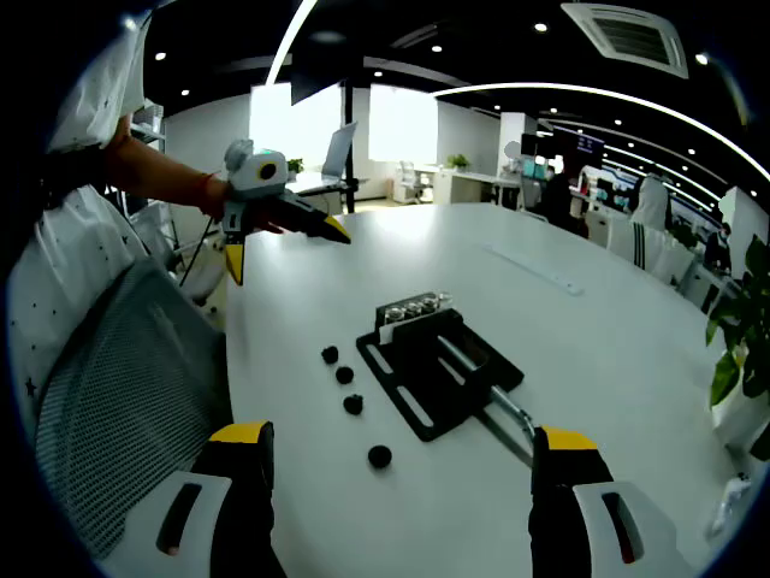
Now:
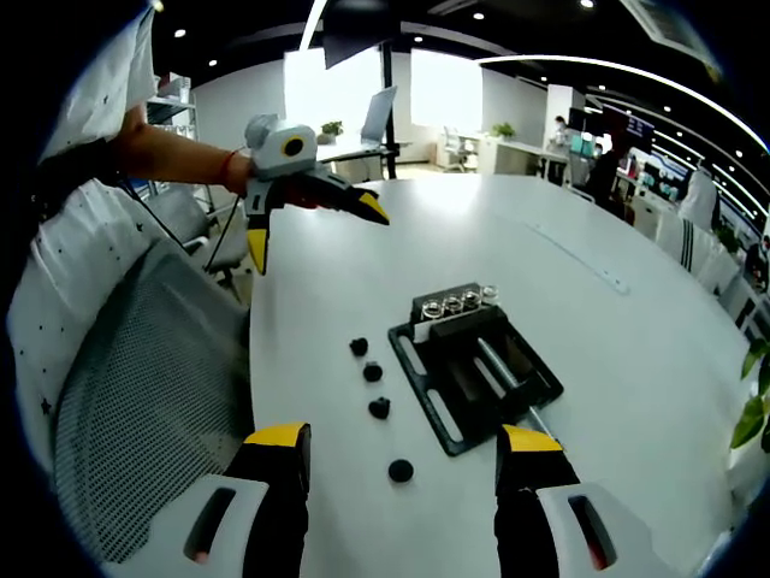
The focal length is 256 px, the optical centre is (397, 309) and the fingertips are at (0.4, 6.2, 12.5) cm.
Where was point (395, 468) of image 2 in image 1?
[374, 453]
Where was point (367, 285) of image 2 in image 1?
[333, 300]
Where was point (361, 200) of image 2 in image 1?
[326, 221]
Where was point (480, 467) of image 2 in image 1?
[457, 449]
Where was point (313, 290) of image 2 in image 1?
[284, 307]
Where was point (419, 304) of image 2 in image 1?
[382, 311]
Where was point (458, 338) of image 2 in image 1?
[419, 337]
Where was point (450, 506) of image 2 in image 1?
[431, 486]
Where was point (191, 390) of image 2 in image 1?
[171, 398]
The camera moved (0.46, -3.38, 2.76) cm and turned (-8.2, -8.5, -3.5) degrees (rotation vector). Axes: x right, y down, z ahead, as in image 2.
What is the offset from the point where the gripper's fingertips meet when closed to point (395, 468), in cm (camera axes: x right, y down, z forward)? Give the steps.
Same point in image 1: (374, 453)
Lens distortion: too large to triangulate
Estimated depth ≈ 16.5 cm
Right of the camera ≈ -0.1 cm
Down from the camera ≈ 11.9 cm
Offset = (right, down, depth) − fingertips = (-0.1, 11.9, 16.5) − (0.4, 6.2, 12.5) = (-0.5, 5.7, 4.0) cm
If I closed now, would that point be between the fingertips? no
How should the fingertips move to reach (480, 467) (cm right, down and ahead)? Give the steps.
Same point in image 1: (457, 449)
Lens distortion: too large to triangulate
Estimated depth ≈ 17.4 cm
Right of the camera ≈ 6.9 cm
Down from the camera ≈ 13.1 cm
Offset = (right, down, depth) − fingertips = (6.9, 13.1, 17.4) − (0.4, 6.2, 12.5) = (6.5, 6.9, 4.9) cm
If I closed now, would that point be between the fingertips? no
